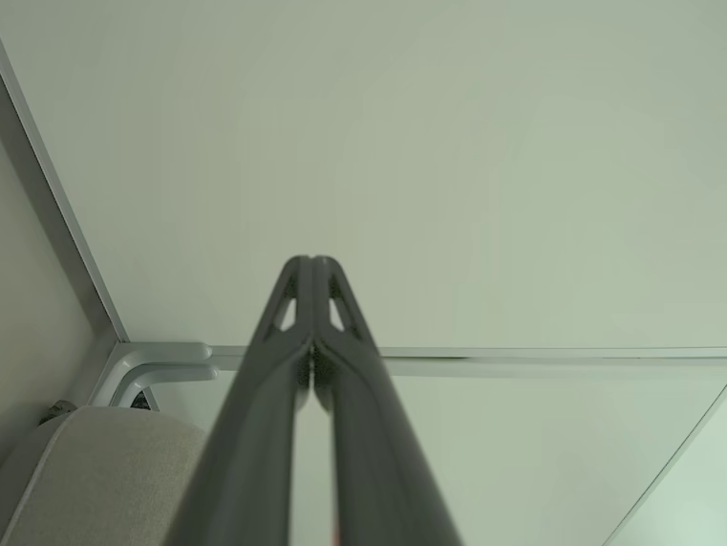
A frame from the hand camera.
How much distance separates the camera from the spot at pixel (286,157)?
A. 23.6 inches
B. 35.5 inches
A
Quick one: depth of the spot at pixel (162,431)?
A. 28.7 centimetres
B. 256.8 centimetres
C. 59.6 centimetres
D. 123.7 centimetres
C
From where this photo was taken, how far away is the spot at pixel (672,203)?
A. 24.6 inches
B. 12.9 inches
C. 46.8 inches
A
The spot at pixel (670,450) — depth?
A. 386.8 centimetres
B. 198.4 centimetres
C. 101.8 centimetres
C
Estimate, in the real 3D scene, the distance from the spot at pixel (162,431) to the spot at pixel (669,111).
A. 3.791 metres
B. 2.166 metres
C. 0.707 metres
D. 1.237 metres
C
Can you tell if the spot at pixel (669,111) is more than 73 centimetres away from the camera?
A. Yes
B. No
B
